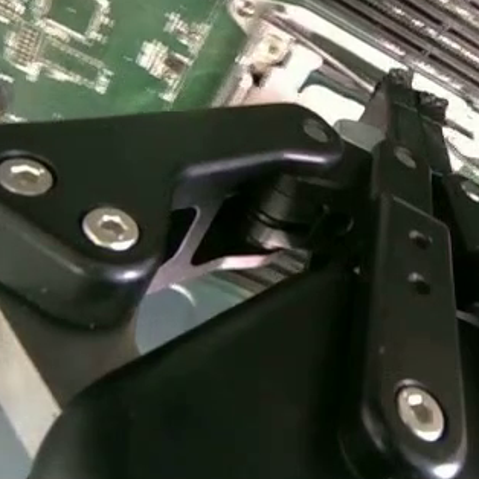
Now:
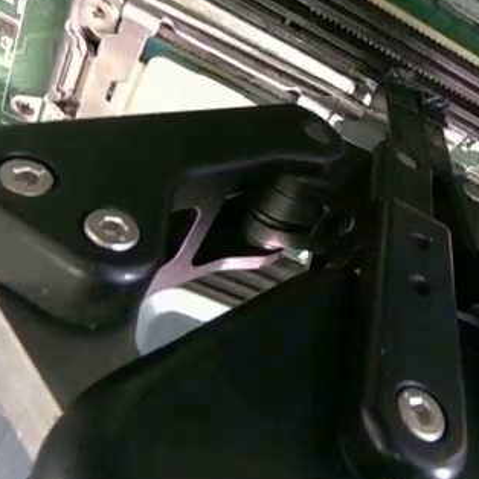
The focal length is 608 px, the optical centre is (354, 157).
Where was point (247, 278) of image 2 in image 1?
hidden
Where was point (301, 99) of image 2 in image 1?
hidden
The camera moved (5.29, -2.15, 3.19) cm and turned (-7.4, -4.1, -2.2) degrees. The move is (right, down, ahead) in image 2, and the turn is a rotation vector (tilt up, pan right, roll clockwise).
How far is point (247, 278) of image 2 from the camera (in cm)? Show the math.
In image 1: hidden, so can't triangulate
Depth by eye ~ 22.8 cm
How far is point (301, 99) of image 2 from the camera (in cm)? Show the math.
In image 1: hidden, so can't triangulate
Depth by eye ~ 16.2 cm
